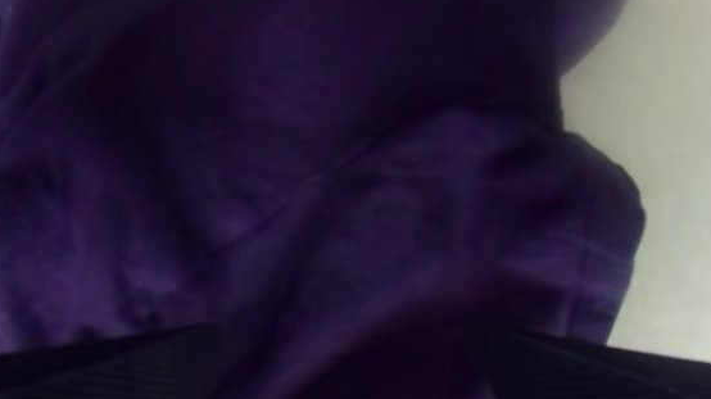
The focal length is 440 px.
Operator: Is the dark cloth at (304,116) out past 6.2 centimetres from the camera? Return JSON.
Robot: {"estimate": true}
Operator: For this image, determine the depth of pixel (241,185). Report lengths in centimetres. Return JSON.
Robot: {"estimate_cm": 10.8}
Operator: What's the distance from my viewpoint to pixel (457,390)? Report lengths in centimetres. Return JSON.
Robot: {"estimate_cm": 10.6}
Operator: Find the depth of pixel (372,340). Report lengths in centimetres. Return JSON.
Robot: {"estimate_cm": 11.0}
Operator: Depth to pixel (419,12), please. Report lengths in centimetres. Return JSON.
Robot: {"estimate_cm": 11.4}
